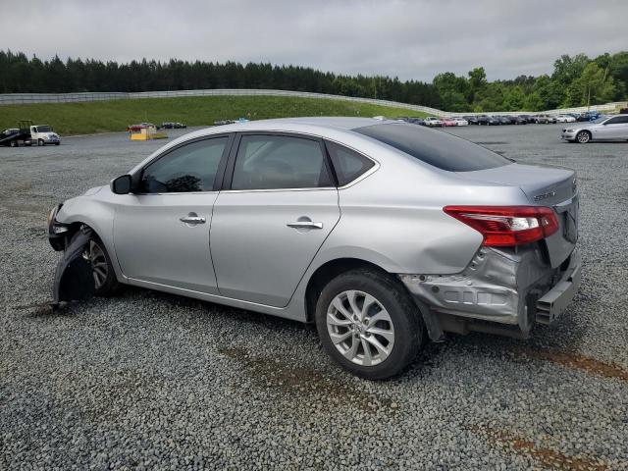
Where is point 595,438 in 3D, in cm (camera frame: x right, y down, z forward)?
(145, 105, 257)

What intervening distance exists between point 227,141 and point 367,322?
1.83 metres

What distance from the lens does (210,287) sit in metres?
3.93

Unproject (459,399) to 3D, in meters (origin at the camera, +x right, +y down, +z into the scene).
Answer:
(0.87, 0.99, 2.98)

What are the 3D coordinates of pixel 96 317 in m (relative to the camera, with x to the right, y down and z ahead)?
(-1.93, 0.73, 4.43)

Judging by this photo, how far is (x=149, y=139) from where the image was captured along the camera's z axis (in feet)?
130

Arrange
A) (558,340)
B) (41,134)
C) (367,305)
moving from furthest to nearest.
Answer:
(41,134) → (558,340) → (367,305)

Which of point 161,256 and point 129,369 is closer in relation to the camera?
point 129,369

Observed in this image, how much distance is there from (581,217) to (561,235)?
509 centimetres

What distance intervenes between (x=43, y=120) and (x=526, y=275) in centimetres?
6604

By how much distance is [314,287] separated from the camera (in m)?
3.44

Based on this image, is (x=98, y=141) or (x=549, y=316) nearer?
(x=549, y=316)

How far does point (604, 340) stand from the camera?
142 inches

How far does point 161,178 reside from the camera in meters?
4.31

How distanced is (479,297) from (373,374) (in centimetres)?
85

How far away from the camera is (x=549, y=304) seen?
2.90 m

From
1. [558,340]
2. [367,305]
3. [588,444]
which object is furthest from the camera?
[558,340]

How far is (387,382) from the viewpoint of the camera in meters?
3.20

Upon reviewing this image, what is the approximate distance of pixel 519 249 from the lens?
2.78 m

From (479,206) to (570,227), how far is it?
0.89m

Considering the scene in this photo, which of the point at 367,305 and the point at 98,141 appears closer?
the point at 367,305

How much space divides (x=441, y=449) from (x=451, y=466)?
125mm

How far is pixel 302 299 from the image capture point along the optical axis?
3432mm
